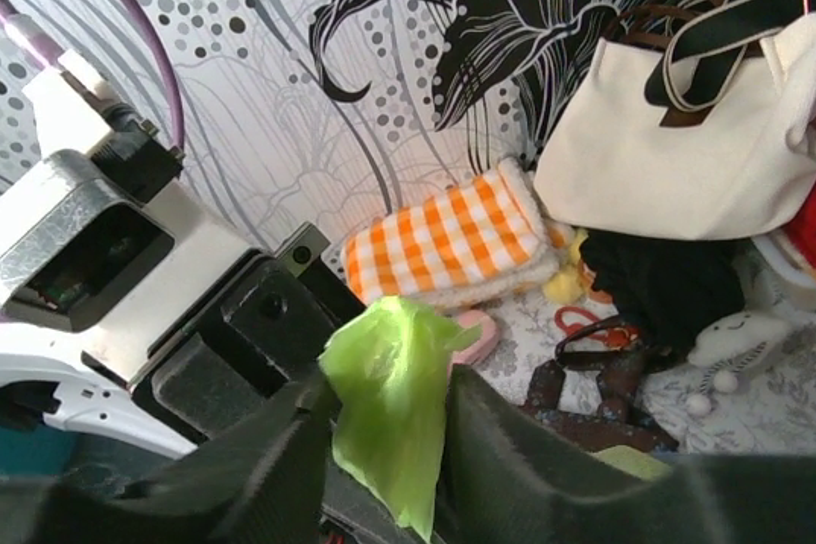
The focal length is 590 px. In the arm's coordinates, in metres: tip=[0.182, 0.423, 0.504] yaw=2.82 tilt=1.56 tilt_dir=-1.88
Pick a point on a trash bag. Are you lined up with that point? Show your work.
Trash bag: pixel (383, 363)
Where the gripper would land, going straight down: (387, 372)
Gap right in the picture ≈ 0.003 m
Gap up in the picture ≈ -0.004 m
Picture right, in the arm's axes = (cos(yaw), sin(yaw)) = (cos(2.82), sin(2.82)) = (-0.949, 0.316)
Picture up, in the arm's axes = (-sin(yaw), cos(yaw)) = (-0.316, -0.949)
Move = gap right × picture right + gap up × picture up = 0.003 × (-0.949, 0.316) + (-0.004) × (-0.316, -0.949) = (-0.002, 0.005) m
Goal = tip + move = (0.182, 0.423) + (-0.002, 0.005) = (0.180, 0.428) m
Length of the move = √((-0.002)² + 0.005²) = 0.005 m
Lined up (within 0.02 m)? 0.005 < 0.02, so yes
